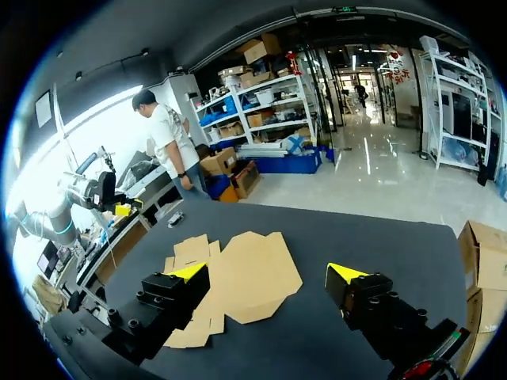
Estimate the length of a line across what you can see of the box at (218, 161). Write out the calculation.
Real size: about 27.7 cm
Endpoints: (215, 153), (224, 173)
Size in the image = sqrt((224 - 215)^2 + (173 - 153)^2) = 22 px
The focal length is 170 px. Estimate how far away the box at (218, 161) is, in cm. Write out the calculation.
Depth = focal length * real size / size in the image = 170 * 27.7 / 22 = 214.0 cm
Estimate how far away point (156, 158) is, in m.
2.615
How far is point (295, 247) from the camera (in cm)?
40.3
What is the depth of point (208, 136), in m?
3.327
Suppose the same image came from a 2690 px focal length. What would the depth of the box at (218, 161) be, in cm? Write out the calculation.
Depth = focal length * real size / size in the image = 2690 * 27.7 / 22 = 3387.0 cm
